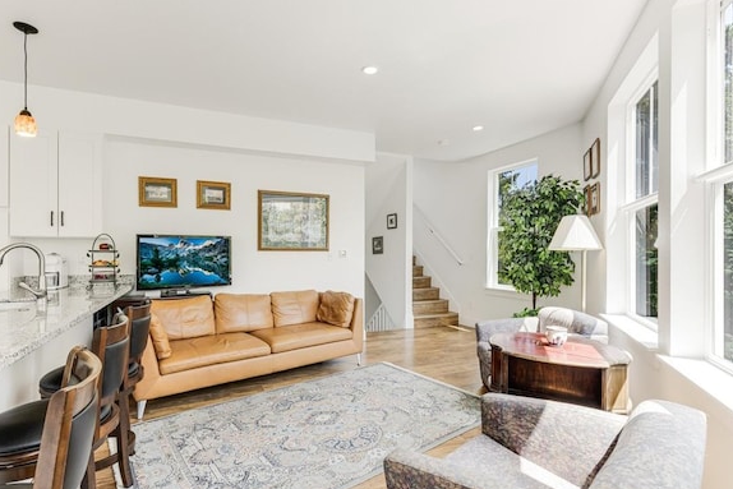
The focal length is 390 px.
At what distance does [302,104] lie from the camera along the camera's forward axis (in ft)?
13.5

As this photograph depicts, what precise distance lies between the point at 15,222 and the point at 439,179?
5.96 meters

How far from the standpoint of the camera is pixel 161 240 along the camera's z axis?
4.11 meters

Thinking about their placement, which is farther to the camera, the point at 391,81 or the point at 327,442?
the point at 391,81

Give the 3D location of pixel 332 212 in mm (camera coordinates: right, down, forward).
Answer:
(-478, -441, 5391)

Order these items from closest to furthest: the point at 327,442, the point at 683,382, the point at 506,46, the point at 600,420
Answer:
the point at 600,420 < the point at 683,382 < the point at 327,442 < the point at 506,46

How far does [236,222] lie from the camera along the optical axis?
15.5 feet

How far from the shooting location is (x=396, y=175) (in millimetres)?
6543

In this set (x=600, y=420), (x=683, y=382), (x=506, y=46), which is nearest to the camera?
(x=600, y=420)

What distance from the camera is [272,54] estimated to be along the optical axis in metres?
3.04

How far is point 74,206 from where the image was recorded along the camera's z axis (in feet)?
12.1

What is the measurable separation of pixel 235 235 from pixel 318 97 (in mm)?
1943

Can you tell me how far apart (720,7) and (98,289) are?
4821 mm

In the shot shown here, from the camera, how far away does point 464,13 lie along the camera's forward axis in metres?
2.57

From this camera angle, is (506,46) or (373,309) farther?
(373,309)

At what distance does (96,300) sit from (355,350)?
8.15 ft

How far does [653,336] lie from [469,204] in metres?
3.95

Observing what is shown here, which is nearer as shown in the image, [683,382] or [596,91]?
[683,382]

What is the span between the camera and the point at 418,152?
6.19 metres

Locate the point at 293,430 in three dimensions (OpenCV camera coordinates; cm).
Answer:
(-51, 129, 267)

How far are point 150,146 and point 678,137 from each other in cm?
462

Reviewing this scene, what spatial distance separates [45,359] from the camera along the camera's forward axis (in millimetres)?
2169

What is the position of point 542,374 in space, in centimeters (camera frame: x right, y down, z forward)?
(120, 90, 272)
